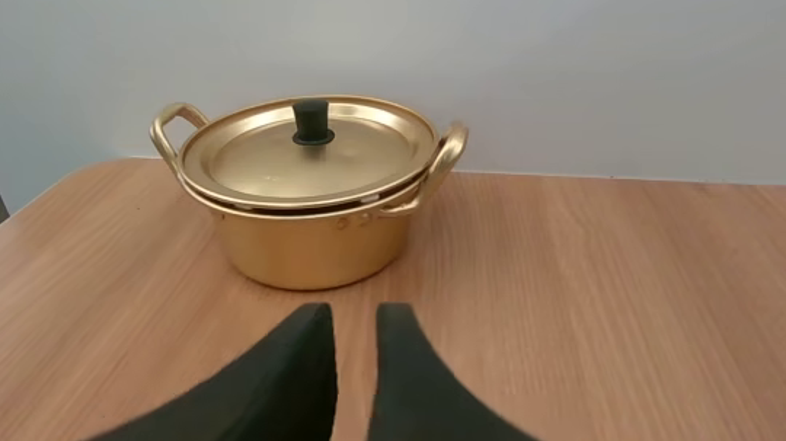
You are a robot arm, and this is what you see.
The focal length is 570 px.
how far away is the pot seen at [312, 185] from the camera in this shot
328 mm

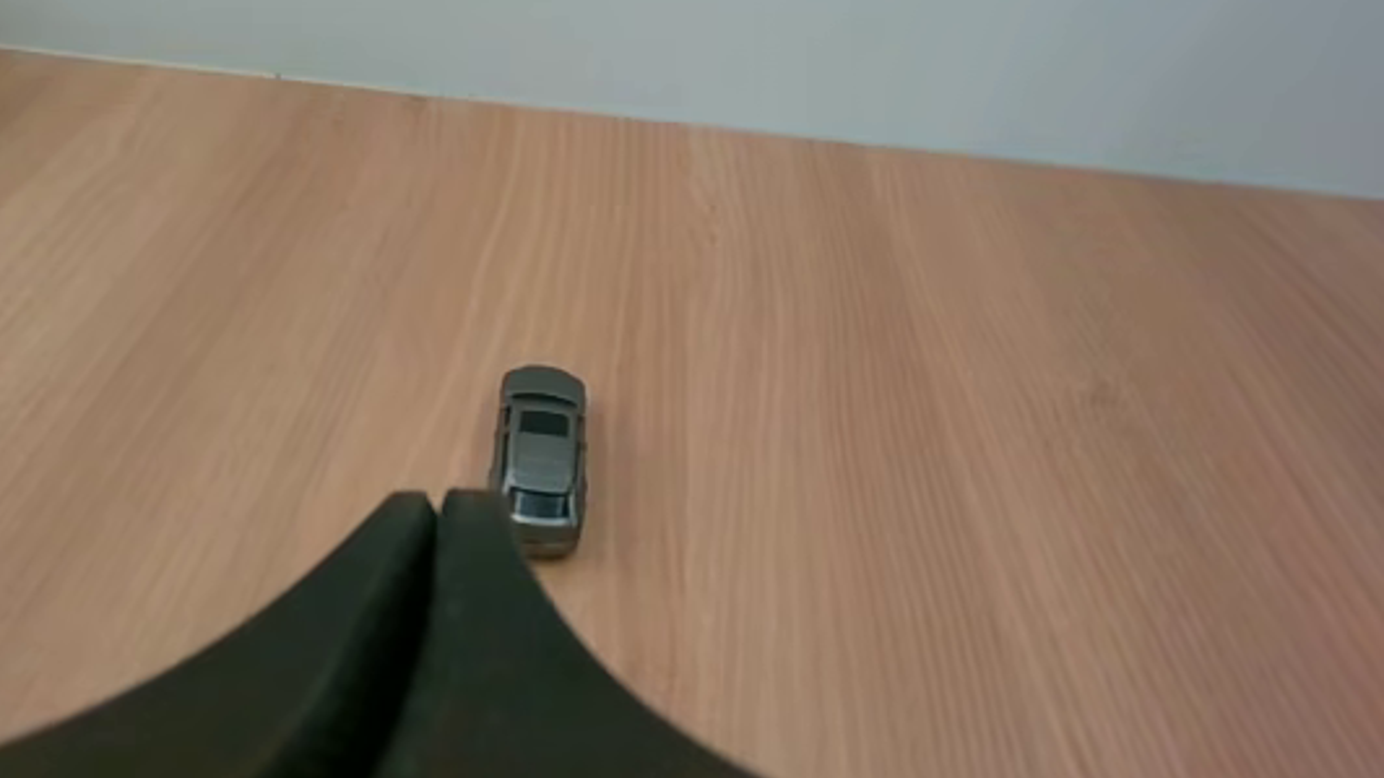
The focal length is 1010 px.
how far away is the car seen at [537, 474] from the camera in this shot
267 mm

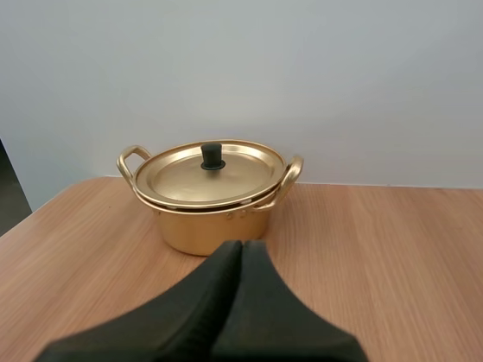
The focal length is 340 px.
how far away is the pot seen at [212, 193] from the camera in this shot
331 mm

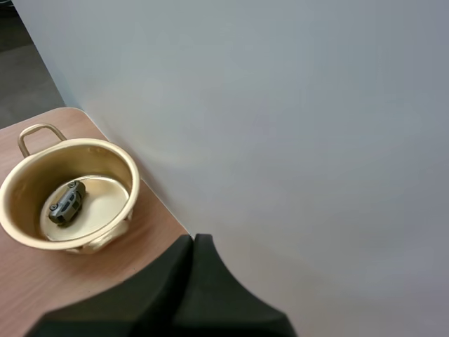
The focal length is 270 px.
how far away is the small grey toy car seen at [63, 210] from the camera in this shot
362 mm

